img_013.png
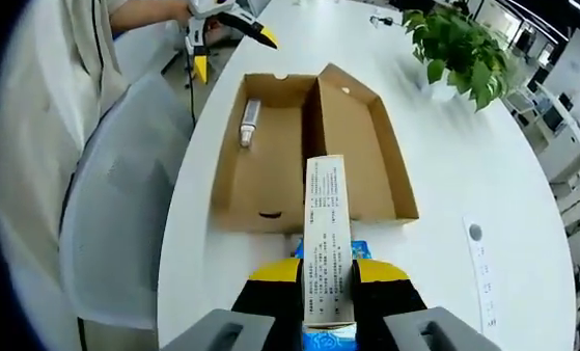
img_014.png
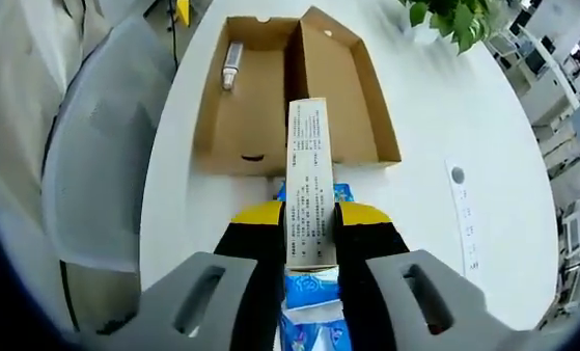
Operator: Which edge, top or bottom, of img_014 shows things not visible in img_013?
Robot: Bottom
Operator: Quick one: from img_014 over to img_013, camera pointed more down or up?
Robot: Up
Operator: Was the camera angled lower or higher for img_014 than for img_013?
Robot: Lower
